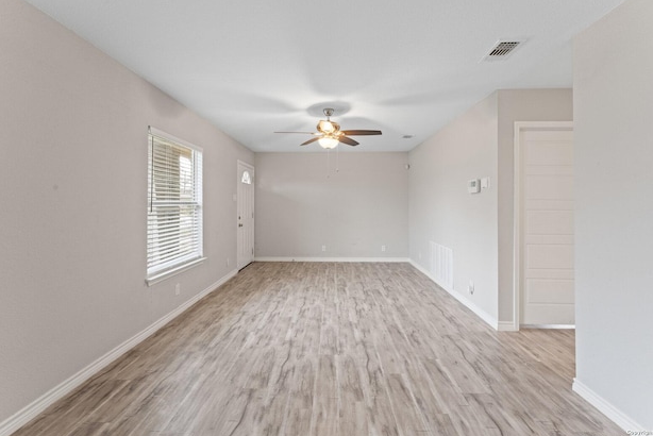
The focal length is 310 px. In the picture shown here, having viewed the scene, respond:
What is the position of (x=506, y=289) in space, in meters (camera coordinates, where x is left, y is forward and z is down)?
(-1.96, 3.31, 0.78)

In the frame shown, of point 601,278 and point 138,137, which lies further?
point 138,137

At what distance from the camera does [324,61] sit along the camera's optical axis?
2.65 metres

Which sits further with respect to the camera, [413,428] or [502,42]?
[502,42]

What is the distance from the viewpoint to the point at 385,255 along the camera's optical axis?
291 inches

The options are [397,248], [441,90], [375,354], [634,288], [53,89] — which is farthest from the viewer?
[397,248]

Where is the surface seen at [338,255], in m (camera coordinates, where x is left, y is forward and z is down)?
(-0.30, 7.43, 0.91)

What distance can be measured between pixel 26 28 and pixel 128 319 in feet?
7.62

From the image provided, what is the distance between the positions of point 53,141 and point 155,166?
128 cm

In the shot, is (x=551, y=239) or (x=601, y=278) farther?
(x=551, y=239)

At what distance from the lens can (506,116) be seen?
327cm

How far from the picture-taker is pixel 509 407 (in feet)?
6.62

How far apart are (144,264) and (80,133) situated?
1.37m

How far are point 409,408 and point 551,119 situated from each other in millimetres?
3221

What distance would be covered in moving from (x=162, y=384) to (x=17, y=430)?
0.75 m

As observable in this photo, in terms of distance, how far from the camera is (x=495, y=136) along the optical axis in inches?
131

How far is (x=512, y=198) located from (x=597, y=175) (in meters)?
1.26

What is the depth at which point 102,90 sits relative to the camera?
2555mm

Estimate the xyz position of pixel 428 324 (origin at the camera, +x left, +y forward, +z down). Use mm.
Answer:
(-1153, 3466, 1210)

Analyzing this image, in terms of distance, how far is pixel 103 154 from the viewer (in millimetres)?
2577

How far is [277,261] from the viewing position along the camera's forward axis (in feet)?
24.3

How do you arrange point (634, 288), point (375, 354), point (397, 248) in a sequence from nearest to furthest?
point (634, 288)
point (375, 354)
point (397, 248)

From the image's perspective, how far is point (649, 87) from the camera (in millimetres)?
1685
